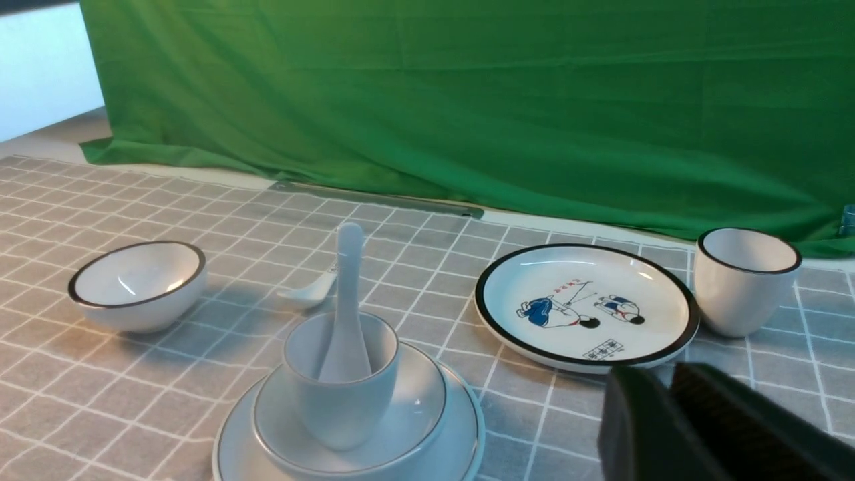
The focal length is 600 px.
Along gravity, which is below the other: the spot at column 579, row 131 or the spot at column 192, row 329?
the spot at column 192, row 329
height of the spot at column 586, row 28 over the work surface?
206 mm
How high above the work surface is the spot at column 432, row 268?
0 mm
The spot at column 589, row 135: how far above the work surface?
97 mm
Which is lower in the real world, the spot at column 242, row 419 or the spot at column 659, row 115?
the spot at column 242, row 419
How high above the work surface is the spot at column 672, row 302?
17 mm
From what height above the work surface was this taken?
333 mm
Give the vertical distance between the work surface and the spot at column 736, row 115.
130 mm
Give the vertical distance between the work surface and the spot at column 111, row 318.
40 mm
